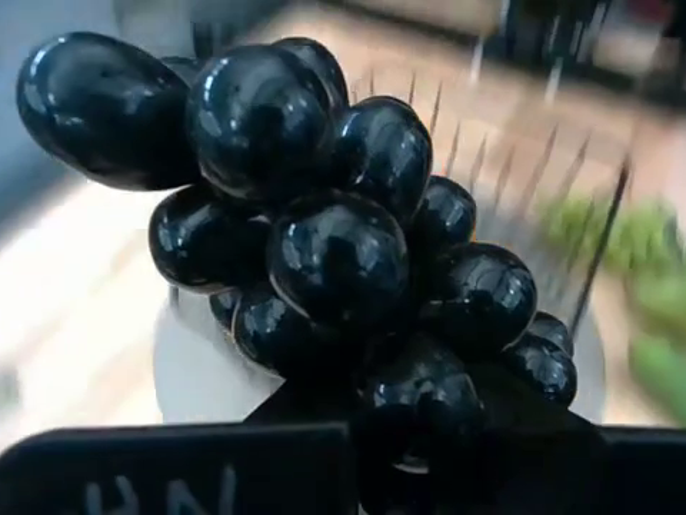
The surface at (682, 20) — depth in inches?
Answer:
Around 28.6 inches.
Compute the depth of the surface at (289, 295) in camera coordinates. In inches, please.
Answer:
Around 3.1 inches.
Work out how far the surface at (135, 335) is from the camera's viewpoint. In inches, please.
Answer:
Around 15.9 inches.
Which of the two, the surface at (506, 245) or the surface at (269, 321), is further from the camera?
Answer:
The surface at (506, 245).
